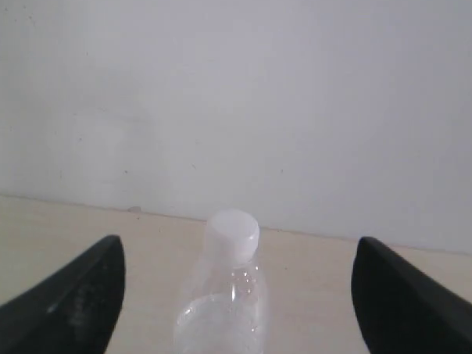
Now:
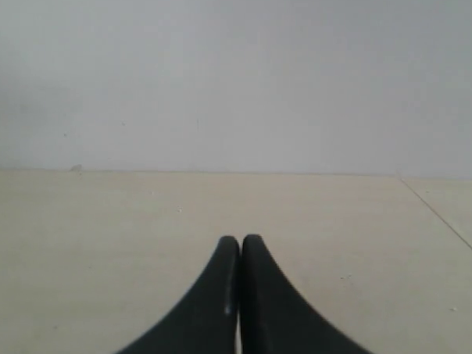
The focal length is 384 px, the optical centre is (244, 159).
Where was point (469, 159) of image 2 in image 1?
out of view
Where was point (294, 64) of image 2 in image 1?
[415, 125]
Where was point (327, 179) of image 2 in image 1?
[433, 264]
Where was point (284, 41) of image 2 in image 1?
[408, 96]
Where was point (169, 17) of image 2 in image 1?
[267, 57]
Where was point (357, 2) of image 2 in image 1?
out of view
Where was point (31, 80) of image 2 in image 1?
[97, 115]
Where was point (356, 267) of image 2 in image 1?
out of view
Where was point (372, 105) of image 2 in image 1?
out of view
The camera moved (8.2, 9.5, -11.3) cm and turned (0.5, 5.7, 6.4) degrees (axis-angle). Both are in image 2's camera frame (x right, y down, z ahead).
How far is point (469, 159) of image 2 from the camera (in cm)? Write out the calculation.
Match in image 1: out of view, so can't triangulate
Depth by eye: about 72.3 cm
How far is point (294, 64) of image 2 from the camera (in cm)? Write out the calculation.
Match in image 1: (415, 125)
Lens distortion: small
With the camera's turn undone = (415, 125) rotated by (-0.5, -5.7, -6.4) degrees = (367, 114)
Parallax in x = 367 - 294 = 73 px
Pixels from centre = 367 - 244 = 123 px
Depth = (focal length * move right - pixels from centre * move ahead) / parallax = (384 * 8.2 - 123 * (-11.3)) / 73 = (3148.8 - (-1389.9)) / 73 = 4538.7 / 73 = 62.2 cm
